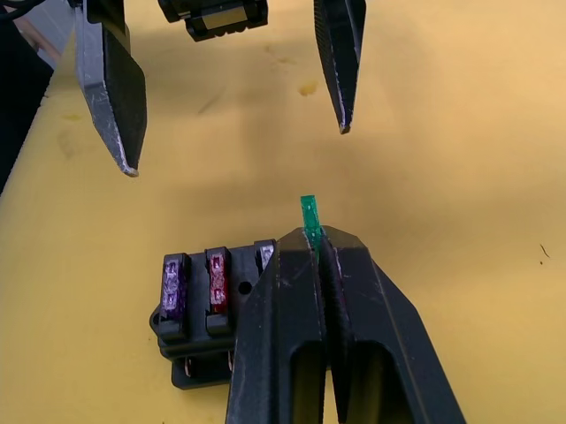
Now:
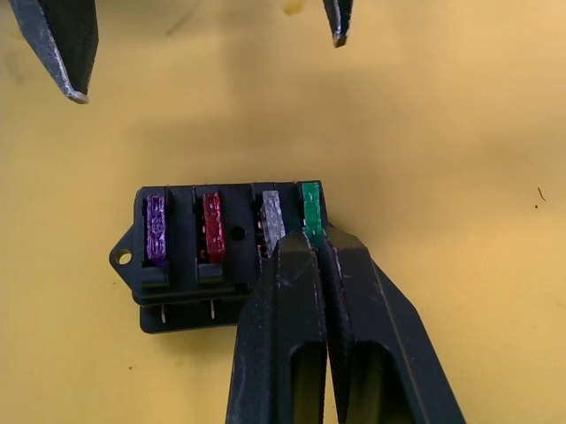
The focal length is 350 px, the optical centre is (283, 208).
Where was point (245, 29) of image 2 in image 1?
[265, 107]
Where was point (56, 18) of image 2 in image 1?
[120, 112]
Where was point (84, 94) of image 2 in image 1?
[135, 169]
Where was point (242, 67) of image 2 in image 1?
[264, 140]
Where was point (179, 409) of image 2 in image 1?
out of view
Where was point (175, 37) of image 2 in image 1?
[204, 115]
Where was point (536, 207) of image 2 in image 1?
[541, 263]
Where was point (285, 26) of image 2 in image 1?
[300, 104]
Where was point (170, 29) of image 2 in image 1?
[200, 109]
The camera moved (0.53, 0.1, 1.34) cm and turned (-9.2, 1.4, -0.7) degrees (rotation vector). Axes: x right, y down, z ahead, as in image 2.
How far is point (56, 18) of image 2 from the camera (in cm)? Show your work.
In image 1: (120, 112)
Lens distortion: small
Without the rotation = (120, 112) rotated by (9.2, -1.4, 0.7) degrees = (101, 44)
Shift in x = 101 - 56 = 45 px
Pixels from centre = 101 - 283 = -182 px
Depth = (focal length * move right - pixels from centre * move ahead) / shift = (350 * 0.53 - (-182) * 1.34) / 45 = (185.5 - (-243.88)) / 45 = 429.38 / 45 = 9.5 cm
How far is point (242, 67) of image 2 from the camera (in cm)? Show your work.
In image 1: (264, 140)
Lens distortion: small
Without the rotation = (264, 140) rotated by (9.2, -1.4, 0.7) degrees = (256, 79)
Shift in x = 256 - 242 = 14 px
Pixels from centre = 256 - 283 = -27 px
Depth = (focal length * move right - pixels from centre * move ahead) / shift = (350 * 0.53 - (-27) * 1.34) / 14 = (185.5 - (-36.18)) / 14 = 221.68 / 14 = 15.8 cm
